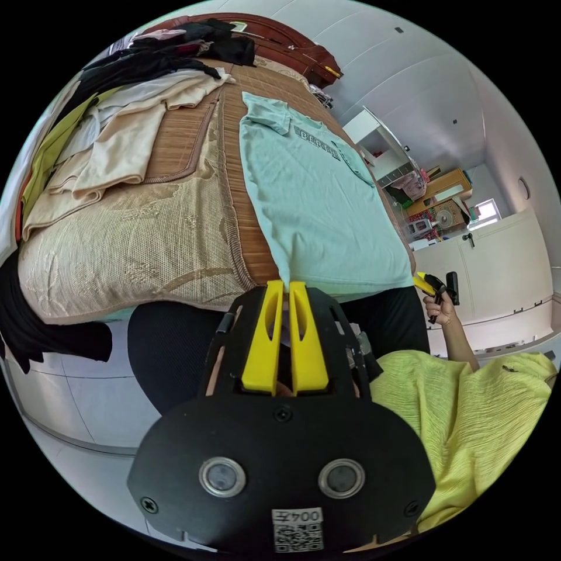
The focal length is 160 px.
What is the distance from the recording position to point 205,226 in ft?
0.73

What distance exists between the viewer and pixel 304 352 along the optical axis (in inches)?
2.86

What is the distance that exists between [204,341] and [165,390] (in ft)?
0.33

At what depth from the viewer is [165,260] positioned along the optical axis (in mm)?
178

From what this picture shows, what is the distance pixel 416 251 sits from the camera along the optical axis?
208.5cm

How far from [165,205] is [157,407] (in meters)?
0.31

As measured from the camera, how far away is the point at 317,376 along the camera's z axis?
0.208 feet

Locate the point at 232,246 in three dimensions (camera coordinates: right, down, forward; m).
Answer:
(-0.076, -0.060, 0.238)

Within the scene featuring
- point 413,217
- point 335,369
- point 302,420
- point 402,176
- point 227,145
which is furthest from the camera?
point 413,217

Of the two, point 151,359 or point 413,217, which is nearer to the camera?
point 151,359

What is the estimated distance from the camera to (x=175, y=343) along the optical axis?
0.670ft

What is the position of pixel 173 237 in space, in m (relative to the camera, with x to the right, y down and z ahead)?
(-0.144, -0.065, 0.185)

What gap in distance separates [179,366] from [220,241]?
0.20 metres

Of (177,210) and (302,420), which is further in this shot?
(177,210)

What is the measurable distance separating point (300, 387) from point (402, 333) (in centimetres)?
68.0

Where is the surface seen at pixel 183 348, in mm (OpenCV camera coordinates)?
(-145, 91, 207)

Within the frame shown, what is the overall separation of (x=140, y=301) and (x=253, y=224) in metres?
0.22

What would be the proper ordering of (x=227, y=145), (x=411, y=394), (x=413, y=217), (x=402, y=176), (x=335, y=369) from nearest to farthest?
(x=335, y=369)
(x=411, y=394)
(x=227, y=145)
(x=402, y=176)
(x=413, y=217)

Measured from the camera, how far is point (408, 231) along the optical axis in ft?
13.01

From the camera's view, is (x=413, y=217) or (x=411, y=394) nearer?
(x=411, y=394)

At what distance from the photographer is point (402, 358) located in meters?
0.33

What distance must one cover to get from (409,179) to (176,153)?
5010 millimetres

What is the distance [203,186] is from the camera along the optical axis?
0.810 ft
